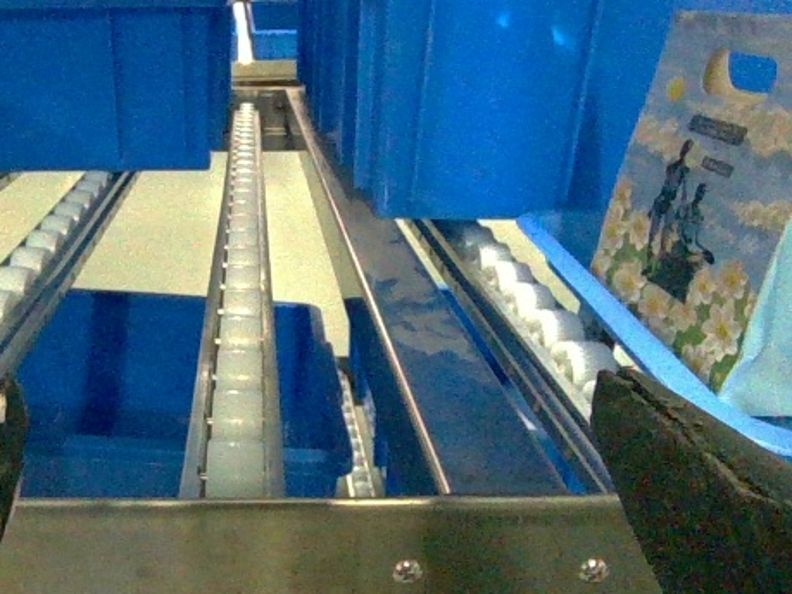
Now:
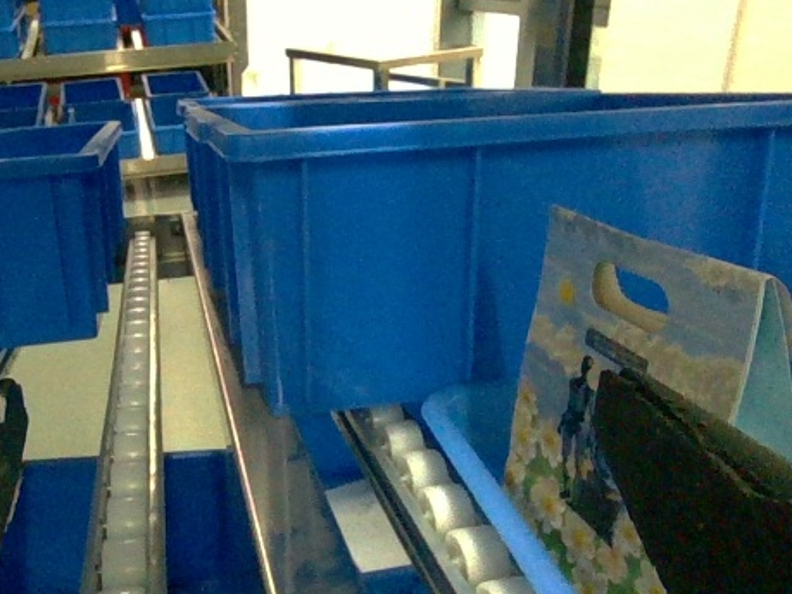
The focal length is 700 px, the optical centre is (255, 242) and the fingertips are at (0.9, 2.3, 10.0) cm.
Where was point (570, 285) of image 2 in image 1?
[681, 82]
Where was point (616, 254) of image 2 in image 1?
[733, 39]
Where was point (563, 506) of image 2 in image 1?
[643, 282]
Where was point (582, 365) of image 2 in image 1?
[681, 149]
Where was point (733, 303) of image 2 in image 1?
out of view
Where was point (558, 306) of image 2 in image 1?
[666, 104]
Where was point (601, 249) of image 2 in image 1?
[718, 38]
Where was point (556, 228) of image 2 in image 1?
[675, 31]
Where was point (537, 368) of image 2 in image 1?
[636, 165]
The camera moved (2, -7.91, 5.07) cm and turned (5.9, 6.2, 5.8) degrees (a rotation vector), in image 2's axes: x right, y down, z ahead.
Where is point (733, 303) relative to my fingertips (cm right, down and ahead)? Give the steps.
Same point in image 1: out of view, so can't triangulate
Estimated depth ≈ 21.5 cm
Right of the camera ≈ 14.9 cm
Down from the camera ≈ 1.9 cm
Offset = (right, down, depth) - fingertips = (14.9, 1.9, 21.5) - (0.9, 2.3, 10.0) = (14.0, -0.4, 11.5) cm
Between the fingers? no
